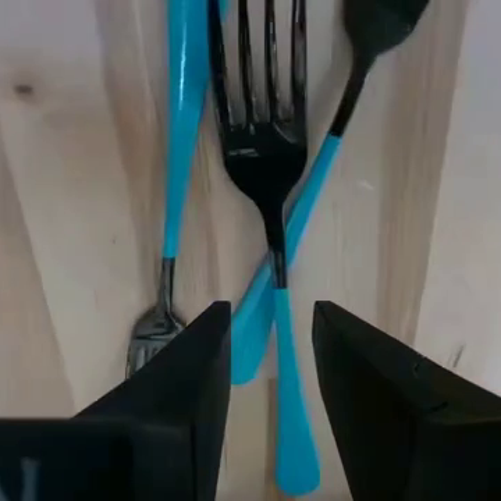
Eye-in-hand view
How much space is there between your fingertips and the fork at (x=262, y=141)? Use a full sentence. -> From the fingertips, the distance to the fork at (x=262, y=141) comes to 56mm.
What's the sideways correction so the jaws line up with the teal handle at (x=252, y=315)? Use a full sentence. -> Measured sideways from the fingers, the position of the teal handle at (x=252, y=315) is 6mm left.
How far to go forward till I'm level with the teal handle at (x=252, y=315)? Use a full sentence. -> In the pointing direction, the distance still to close between the jaws and the teal handle at (x=252, y=315) is 46mm.
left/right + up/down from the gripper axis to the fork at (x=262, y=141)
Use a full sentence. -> To center the fork at (x=262, y=141) on the tool axis, the gripper moves 4mm left and 38mm up.
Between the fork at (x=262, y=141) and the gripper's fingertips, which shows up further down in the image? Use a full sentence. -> In the image, the gripper's fingertips appear further down.
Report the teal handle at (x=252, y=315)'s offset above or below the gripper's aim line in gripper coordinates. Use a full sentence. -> The up/down offset of the teal handle at (x=252, y=315) from the tool axis, in the gripper's frame, is 23mm down.
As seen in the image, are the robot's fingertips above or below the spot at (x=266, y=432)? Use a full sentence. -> In the image, the robot's fingertips are above the spot at (x=266, y=432).
